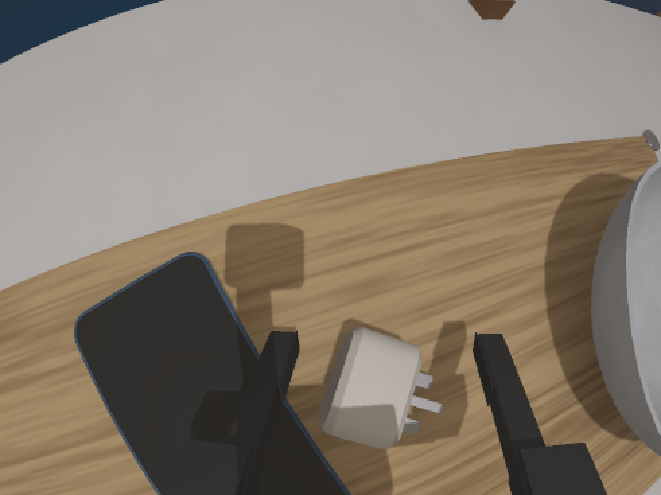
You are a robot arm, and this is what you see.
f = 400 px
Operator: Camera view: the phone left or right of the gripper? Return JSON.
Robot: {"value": "left"}
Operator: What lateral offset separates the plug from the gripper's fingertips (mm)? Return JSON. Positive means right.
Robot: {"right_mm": -4}
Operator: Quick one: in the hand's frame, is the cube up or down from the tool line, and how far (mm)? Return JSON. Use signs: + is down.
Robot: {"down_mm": -177}
